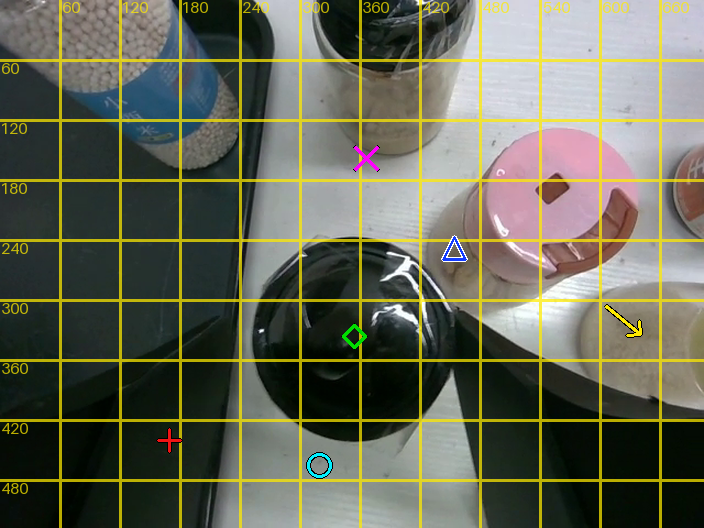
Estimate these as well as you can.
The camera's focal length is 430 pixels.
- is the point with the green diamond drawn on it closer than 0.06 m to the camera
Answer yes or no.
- no
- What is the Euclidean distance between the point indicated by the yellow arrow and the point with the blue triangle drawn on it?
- 0.086 m
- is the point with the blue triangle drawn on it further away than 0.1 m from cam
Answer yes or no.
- yes
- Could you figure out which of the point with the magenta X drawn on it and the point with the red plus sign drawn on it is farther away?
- the point with the magenta X drawn on it
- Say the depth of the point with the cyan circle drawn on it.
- 0.229 m
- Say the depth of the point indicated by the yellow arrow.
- 0.181 m
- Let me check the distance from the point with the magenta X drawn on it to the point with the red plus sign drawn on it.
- 0.191 m
